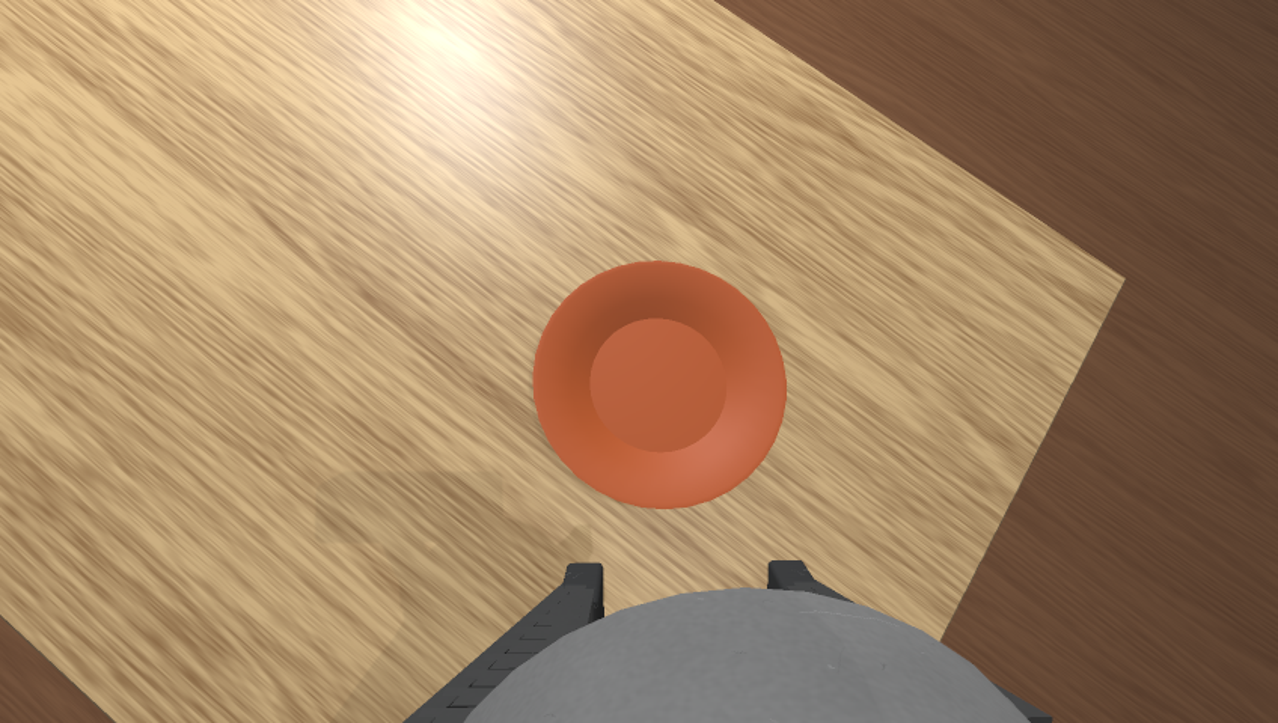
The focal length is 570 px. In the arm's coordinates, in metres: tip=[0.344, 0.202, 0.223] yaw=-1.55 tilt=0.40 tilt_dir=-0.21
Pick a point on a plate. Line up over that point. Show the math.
Plate: pixel (659, 384)
Going straight down, the gripper lands at: (618, 549)
Offset right in the image ≈ 0.026 m
Offset up in the image ≈ 0.098 m
Image right, in the arm's axes = (cos(yaw), sin(yaw)) = (cos(-1.55), sin(-1.55)) = (0.021, -1.000)
Image up, in the arm's axes = (-sin(yaw), cos(yaw)) = (1.000, 0.021)
Move = offset right × image right + offset up × image up = 0.026 × (0.021, -1.000) + 0.098 × (1.000, 0.021) = (0.099, -0.024) m
Target = tip + move = (0.344, 0.202) + (0.099, -0.024) = (0.443, 0.178) m
Length of the move = √(0.099² + (-0.024)²) = 0.102 m
Lined up to begin with (within 0.02 m)? 0.102 ≥ 0.02, so no
